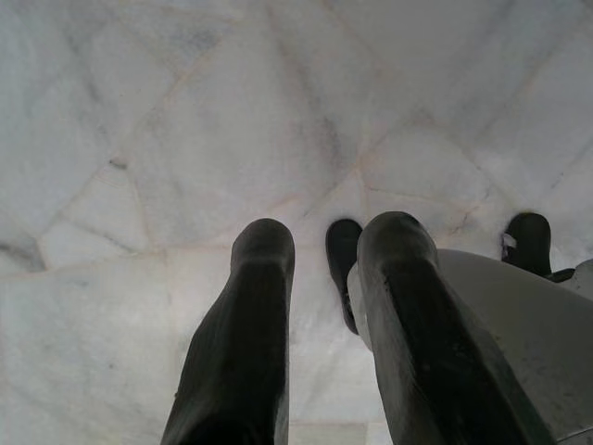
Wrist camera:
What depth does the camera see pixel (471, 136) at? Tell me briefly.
About 58.8 centimeters.
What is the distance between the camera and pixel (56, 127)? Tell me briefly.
Roughly 61.5 centimeters.
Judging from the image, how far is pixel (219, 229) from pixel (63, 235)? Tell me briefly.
About 26.5 centimeters.
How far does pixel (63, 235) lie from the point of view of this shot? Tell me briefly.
Looks like 62.9 centimeters.
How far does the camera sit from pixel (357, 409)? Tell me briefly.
Pixel (357, 409) sits about 63.6 centimeters away.
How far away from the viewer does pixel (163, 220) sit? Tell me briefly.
I'd estimate 61.8 centimeters.
